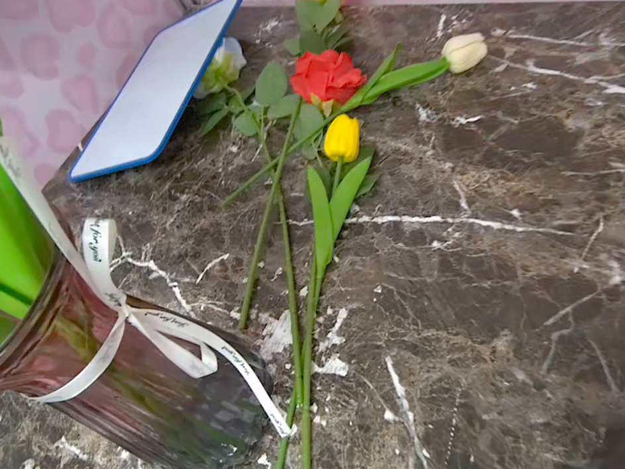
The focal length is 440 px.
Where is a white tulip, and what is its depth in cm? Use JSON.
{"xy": [464, 52], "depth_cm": 46.8}
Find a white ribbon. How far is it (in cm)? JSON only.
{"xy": [100, 254], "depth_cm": 20.1}
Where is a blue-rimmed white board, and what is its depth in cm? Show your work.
Location: (159, 90)
Opposite edges: (105, 175), (216, 1)
Span in the image = √((216 − 105)² + (175 − 1)²) = 206 px
Real span ≈ 30.5 cm
Distance from the camera = focal length × real span / span in the image = 440 × 30.5 / 206 = 65.1 cm
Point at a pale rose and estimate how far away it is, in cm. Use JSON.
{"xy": [225, 61], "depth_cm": 60.1}
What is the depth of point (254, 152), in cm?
53.2
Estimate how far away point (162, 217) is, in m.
0.526
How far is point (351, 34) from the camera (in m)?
0.589
